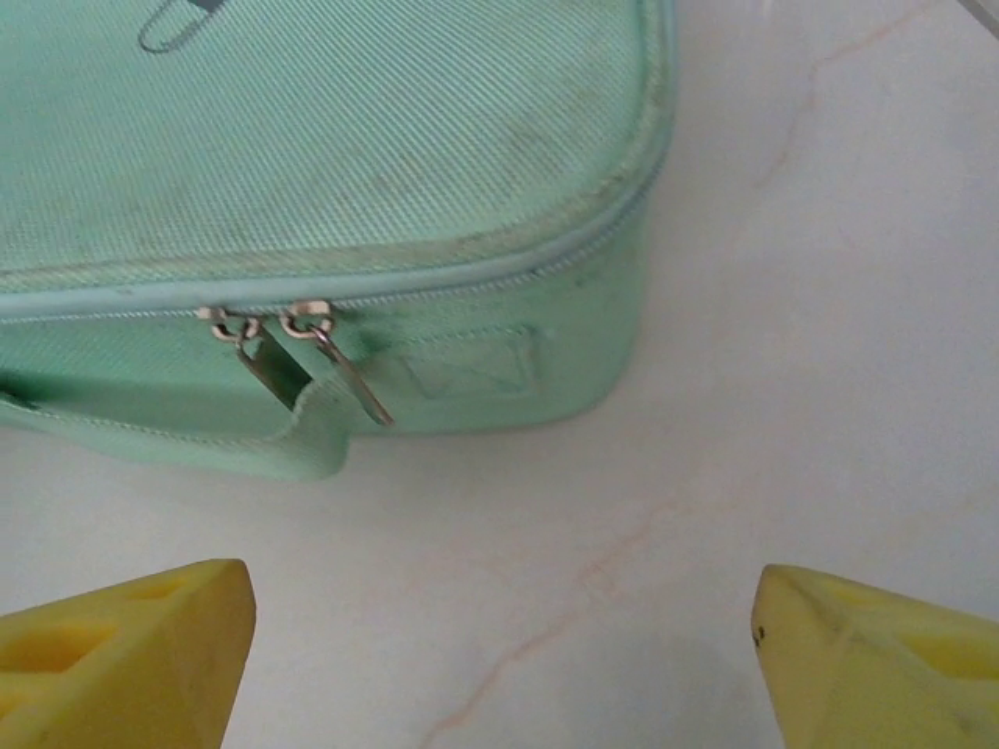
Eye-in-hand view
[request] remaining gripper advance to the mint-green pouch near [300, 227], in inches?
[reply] 1.9 inches.
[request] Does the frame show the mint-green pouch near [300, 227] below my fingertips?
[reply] No.
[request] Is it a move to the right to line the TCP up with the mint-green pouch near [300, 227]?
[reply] No.
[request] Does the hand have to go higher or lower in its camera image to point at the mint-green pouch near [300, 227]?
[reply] Up.
